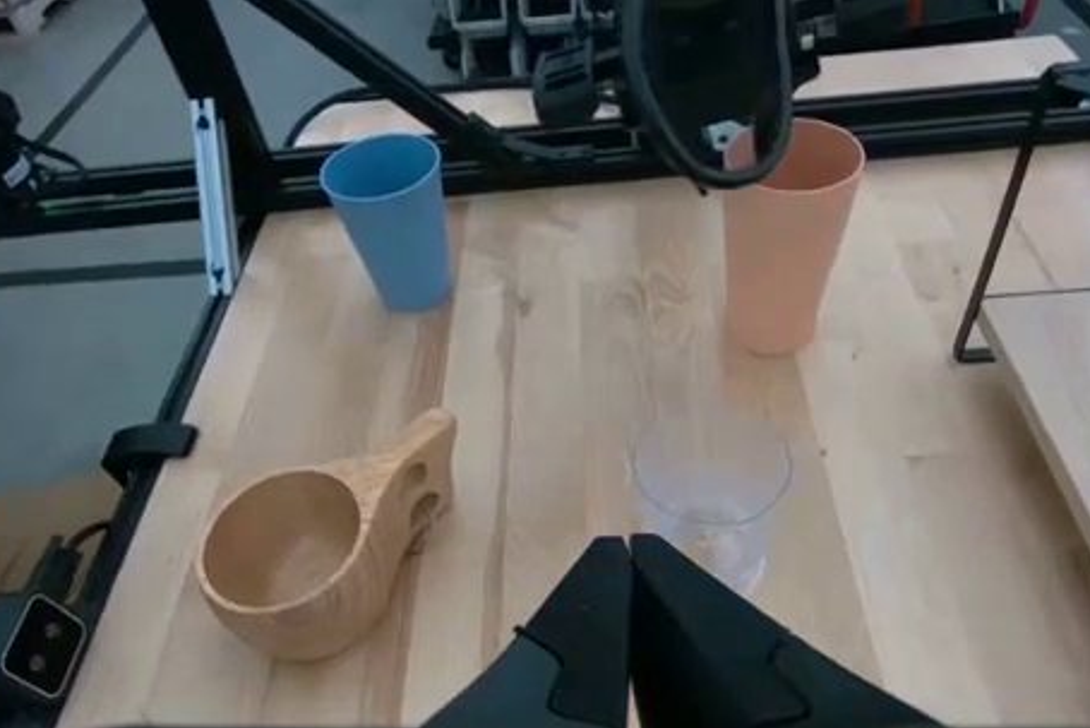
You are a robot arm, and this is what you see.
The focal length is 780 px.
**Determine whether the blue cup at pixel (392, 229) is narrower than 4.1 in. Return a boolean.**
True

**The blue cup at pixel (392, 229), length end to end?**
5 in.

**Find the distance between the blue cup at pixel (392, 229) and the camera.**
20 in.

